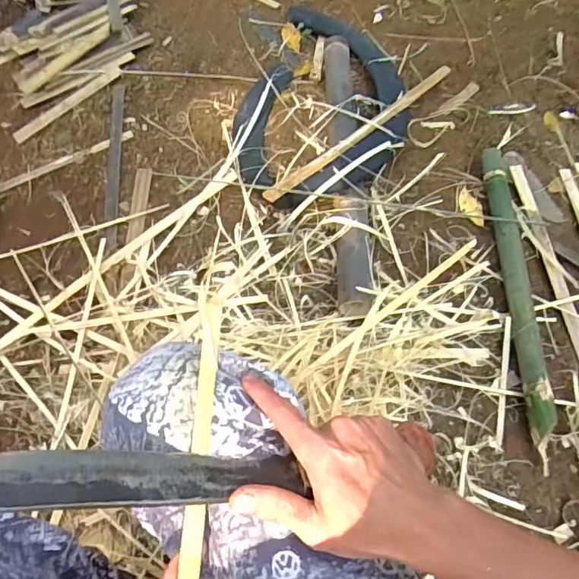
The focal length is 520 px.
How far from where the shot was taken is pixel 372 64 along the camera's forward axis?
122.6 cm

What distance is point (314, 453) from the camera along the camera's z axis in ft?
1.144

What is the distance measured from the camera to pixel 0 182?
3.244 ft

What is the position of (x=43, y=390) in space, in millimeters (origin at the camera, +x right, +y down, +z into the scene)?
(-390, 160, 818)

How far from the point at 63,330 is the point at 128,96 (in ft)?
1.693

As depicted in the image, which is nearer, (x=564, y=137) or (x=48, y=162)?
(x=48, y=162)

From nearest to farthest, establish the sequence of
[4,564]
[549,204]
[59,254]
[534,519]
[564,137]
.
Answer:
[4,564], [534,519], [59,254], [549,204], [564,137]

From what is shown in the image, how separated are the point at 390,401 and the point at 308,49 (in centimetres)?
91.8

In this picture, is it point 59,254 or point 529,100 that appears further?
point 529,100

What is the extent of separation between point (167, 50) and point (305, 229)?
21.90 inches

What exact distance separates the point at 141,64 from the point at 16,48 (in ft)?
0.809

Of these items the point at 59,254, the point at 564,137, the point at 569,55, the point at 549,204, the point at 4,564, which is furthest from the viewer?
the point at 569,55

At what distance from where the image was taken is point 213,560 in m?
0.360

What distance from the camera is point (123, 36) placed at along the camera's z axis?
1.130 meters

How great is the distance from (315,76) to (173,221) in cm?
55.3

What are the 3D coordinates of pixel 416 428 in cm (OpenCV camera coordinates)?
(10.8, 11.9, 43.9)

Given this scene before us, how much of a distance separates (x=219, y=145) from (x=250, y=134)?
3.42 inches

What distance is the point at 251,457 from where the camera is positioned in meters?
0.370

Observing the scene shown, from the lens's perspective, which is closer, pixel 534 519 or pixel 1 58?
pixel 534 519

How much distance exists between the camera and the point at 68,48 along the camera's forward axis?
107.4 centimetres

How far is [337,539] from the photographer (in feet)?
1.102

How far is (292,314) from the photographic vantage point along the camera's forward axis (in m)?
0.871

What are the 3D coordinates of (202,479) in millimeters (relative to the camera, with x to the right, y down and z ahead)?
(-57, 125, 339)
